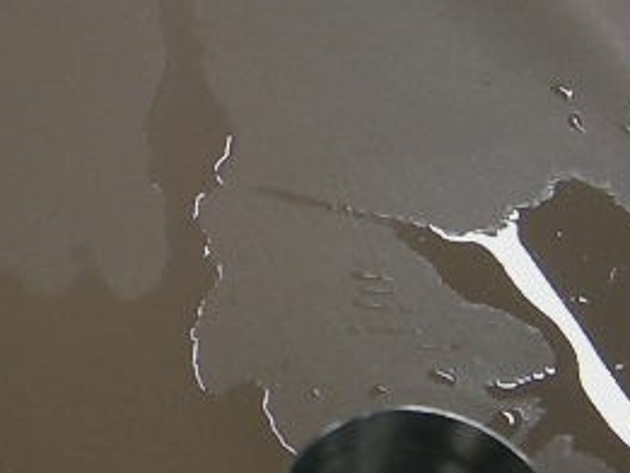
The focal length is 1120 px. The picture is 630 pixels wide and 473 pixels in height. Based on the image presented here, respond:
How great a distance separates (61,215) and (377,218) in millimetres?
103

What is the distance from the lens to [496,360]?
34.1 centimetres

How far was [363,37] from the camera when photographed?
1.404ft

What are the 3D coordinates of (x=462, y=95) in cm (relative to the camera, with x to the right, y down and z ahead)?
(5.2, -5.1, 41.2)

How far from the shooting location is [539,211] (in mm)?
379

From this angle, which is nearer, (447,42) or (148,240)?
(148,240)

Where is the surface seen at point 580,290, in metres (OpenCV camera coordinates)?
(0.080, 0.016, 0.360)

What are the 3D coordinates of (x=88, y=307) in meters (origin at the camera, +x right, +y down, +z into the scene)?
(-0.069, 0.022, 0.340)

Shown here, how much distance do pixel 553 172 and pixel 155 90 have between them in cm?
14.1

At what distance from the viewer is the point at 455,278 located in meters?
0.359

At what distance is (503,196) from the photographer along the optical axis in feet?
1.255

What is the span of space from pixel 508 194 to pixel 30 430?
17.4 centimetres

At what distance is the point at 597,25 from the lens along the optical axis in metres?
0.441

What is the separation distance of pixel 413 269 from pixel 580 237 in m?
0.056

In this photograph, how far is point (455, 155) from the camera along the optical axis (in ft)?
1.290

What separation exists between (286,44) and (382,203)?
8.4 centimetres

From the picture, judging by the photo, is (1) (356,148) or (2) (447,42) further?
(2) (447,42)

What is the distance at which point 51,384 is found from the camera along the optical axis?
321 mm

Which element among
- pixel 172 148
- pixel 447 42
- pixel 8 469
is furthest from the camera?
pixel 447 42

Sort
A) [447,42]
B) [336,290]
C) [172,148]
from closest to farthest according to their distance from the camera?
1. [336,290]
2. [172,148]
3. [447,42]

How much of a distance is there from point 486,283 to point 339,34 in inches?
4.81

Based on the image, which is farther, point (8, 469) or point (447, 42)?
point (447, 42)

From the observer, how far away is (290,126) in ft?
1.298
